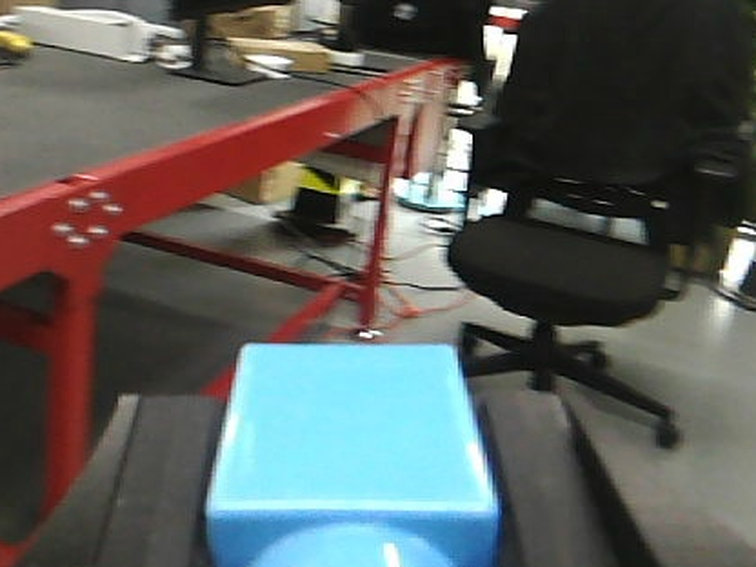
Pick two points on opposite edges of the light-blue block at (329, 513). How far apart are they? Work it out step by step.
True size ~ 2.8 cm
Edge pixels: (208, 513), (497, 513)
Apparent size = 497 - 208 = 289 px
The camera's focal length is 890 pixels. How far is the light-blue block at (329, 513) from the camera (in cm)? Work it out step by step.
Depth = focal length * true size / apparent size = 890 * 2.8 / 289 = 8.6 cm
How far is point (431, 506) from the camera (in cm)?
8.8
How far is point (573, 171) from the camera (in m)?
2.312
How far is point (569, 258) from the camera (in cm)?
219.5
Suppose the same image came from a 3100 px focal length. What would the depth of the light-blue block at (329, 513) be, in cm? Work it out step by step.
Depth = focal length * true size / apparent size = 3100 * 2.8 / 289 = 30.0 cm
